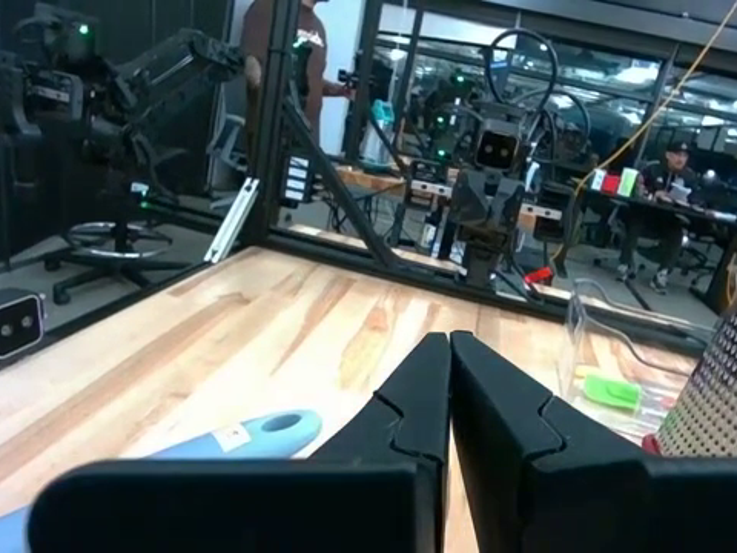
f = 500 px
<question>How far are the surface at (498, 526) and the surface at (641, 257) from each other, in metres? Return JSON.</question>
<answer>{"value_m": 4.113}</answer>
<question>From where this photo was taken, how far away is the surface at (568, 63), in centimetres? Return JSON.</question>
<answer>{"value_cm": 353.7}</answer>
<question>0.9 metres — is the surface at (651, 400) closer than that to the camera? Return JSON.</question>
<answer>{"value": true}</answer>
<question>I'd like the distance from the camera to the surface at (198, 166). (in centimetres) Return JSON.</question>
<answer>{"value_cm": 359.3}</answer>
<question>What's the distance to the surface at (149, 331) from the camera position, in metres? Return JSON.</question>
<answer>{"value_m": 0.518}</answer>
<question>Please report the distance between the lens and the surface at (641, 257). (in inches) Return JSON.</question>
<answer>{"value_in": 142.6}</answer>
